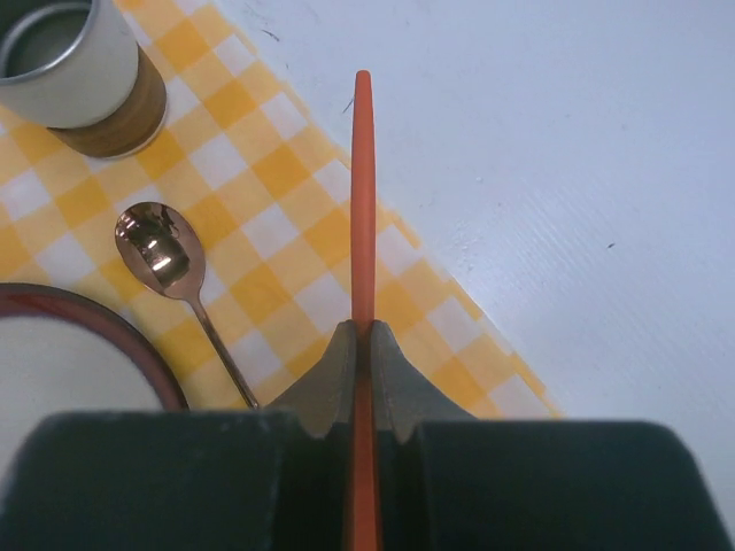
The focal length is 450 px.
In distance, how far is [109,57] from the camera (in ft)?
0.65

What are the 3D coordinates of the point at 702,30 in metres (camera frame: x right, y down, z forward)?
(0.212, -0.159, 0.282)

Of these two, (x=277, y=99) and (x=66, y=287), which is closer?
(x=66, y=287)

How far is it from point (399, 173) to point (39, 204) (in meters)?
0.20

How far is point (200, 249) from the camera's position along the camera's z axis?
0.24 metres

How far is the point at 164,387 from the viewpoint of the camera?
0.712 ft

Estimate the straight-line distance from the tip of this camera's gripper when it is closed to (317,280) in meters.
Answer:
0.10

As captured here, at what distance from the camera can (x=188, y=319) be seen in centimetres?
23.9

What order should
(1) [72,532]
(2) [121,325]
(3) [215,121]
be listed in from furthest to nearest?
(3) [215,121] → (2) [121,325] → (1) [72,532]

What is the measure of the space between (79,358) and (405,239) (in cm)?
18.2

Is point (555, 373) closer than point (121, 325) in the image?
No

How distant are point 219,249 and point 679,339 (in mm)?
258

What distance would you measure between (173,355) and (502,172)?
21.0 cm

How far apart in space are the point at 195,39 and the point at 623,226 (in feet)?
0.91

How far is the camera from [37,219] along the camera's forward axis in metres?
0.25

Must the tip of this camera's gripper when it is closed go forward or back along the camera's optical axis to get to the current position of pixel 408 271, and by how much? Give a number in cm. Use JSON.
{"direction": "forward", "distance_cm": 9.6}

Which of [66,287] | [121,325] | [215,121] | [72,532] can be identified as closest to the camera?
[72,532]

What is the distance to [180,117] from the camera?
0.26 m

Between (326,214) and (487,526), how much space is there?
23.1cm

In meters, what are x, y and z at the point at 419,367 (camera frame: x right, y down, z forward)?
(0.027, 0.046, 0.238)

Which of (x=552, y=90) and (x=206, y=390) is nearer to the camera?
(x=206, y=390)

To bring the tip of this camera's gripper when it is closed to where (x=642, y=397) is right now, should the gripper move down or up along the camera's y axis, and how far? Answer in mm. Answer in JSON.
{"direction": "down", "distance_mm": 45}

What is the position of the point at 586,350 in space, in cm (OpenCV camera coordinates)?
(11.9, 3.8, 24.3)

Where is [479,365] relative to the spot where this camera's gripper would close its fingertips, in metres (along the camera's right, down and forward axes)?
(0.060, 0.027, 0.089)

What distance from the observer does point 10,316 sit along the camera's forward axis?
231 millimetres

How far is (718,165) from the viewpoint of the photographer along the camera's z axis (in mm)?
265

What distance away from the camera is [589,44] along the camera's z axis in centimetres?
27.9
